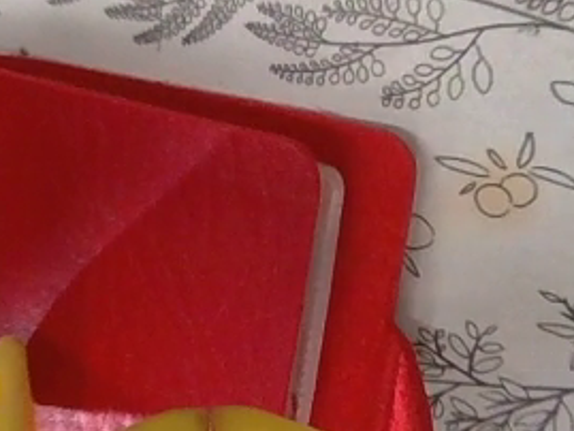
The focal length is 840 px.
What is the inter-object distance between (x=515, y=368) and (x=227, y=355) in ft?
0.141

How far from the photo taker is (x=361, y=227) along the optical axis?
12.8 cm

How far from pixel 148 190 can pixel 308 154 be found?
0.087 feet

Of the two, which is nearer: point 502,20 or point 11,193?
point 502,20

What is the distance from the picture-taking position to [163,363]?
5.41 inches

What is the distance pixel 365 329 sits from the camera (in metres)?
0.132

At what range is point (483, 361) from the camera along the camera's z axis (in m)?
0.132

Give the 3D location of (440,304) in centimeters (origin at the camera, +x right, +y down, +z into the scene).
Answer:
(2.3, 1.3, 13.2)

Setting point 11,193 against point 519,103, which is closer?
point 519,103

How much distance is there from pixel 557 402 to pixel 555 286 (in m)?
0.017

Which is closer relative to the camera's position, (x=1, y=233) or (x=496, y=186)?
(x=496, y=186)

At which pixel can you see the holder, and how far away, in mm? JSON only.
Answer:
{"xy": [152, 240], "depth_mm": 132}

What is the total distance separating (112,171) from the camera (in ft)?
0.432

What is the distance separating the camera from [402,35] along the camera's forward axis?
0.124 m

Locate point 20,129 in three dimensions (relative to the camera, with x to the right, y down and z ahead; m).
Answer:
(-0.045, -0.015, 0.137)

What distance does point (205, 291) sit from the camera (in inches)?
5.15

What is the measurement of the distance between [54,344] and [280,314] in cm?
4.4

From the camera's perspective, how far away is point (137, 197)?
131 millimetres
